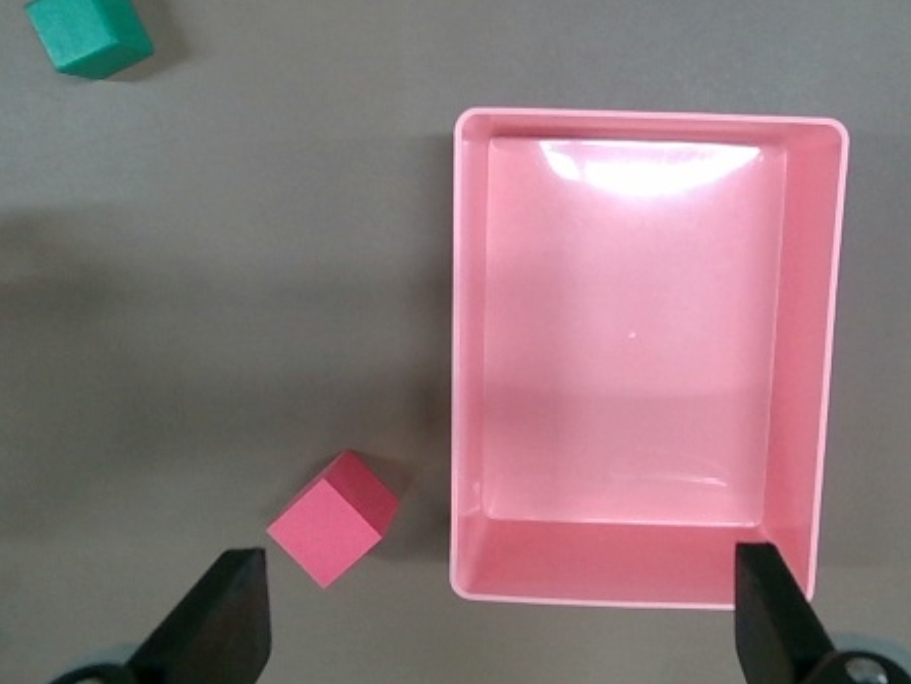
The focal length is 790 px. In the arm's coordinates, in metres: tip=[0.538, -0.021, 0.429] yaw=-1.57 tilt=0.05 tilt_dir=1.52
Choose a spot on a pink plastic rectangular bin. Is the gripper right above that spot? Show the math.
Pink plastic rectangular bin: pixel (646, 256)
Going straight down, the gripper lands at: (560, 285)
Offset right in the image: about 0.064 m
Offset up in the image: about 0.021 m
Image right, in the arm's axes = (cos(yaw), sin(yaw)) = (cos(-1.57), sin(-1.57)) = (0.001, -1.000)
Image up, in the arm's axes = (-sin(yaw), cos(yaw)) = (1.000, 0.001)
Move = offset right * image right + offset up * image up = 0.064 * (0.001, -1.000) + 0.021 * (1.000, 0.001) = (0.021, -0.064) m
New position = tip + move = (0.538, -0.021) + (0.021, -0.064) = (0.559, -0.085) m
Distance to move = sqrt(0.021^2 + (-0.064)^2) = 0.067 m
Lined up (within 0.02 m)? 0.067 >= 0.02, so no
